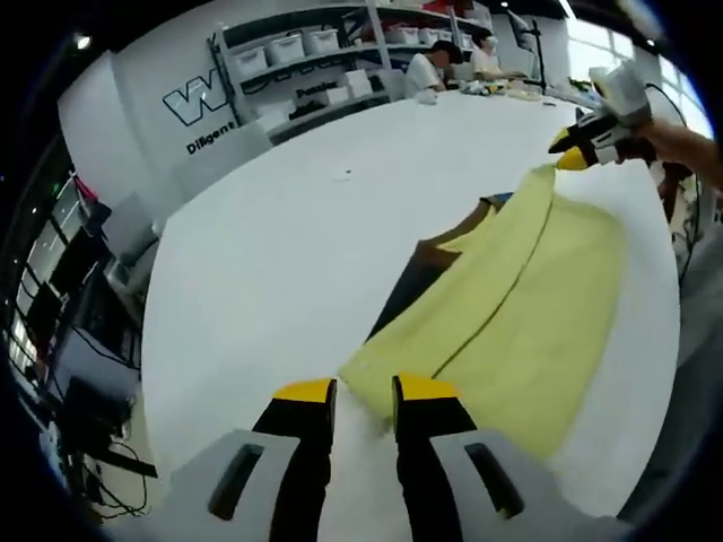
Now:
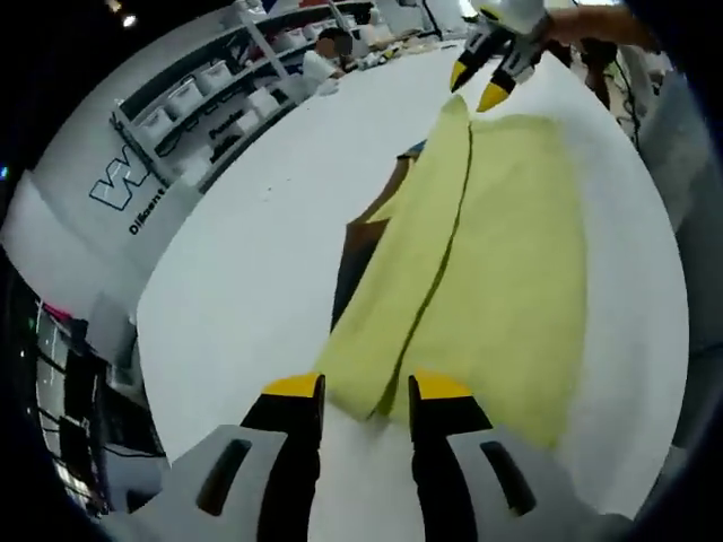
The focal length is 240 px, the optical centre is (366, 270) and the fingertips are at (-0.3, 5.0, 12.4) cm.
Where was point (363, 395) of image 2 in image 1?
[386, 401]
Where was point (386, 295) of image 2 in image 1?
[433, 319]
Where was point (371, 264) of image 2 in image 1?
[430, 289]
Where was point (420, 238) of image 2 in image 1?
[482, 283]
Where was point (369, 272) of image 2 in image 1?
[427, 296]
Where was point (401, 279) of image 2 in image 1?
[450, 311]
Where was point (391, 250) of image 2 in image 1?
[453, 283]
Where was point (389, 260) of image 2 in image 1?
[449, 291]
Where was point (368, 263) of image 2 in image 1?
[428, 288]
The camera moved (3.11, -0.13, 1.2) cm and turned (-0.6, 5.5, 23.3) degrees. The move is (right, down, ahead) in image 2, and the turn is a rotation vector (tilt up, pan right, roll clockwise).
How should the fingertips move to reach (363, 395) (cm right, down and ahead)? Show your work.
Same point in image 1: (386, 401)
Lens distortion: too large to triangulate
Estimated depth ≈ 13.2 cm
Right of the camera ≈ -0.2 cm
Down from the camera ≈ 7.6 cm
Offset = (right, down, depth) - fingertips = (-0.2, 7.6, 13.2) - (-0.3, 5.0, 12.4) = (0.1, 2.6, 0.8) cm
Is that point where the fingertips would close? no
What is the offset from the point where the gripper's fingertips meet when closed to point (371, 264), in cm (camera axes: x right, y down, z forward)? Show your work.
Same point in image 1: (430, 289)
Lens distortion: small
Without the rotation = (430, 289) rotated by (0.6, -5.5, -23.3) degrees = (408, 264)
Disparity in x = 408 - 371 = 37 px
Pixels from centre = 408 - 366 = 42 px
Depth = (focal length × move right - pixels from centre × move ahead) / disparity = (240 × 3.11 - 42 × 1.2) / 37 = (746.4 - 50.4) / 37 = 696 / 37 = 18.8 cm
Right of the camera = (x - centre x) × depth / focal length = (371 - 366) × 18.8 / 240 = 0.4 cm
Down from the camera = (y - centre y) × depth / focal length = (264 - 270) × 18.8 / 240 = -0.5 cm
Offset = (right, down, depth) - fingertips = (0.4, -0.5, 18.8) - (-0.3, 5.0, 12.4) = (0.7, -5.5, 6.4) cm
Is that point where the fingertips would close? no
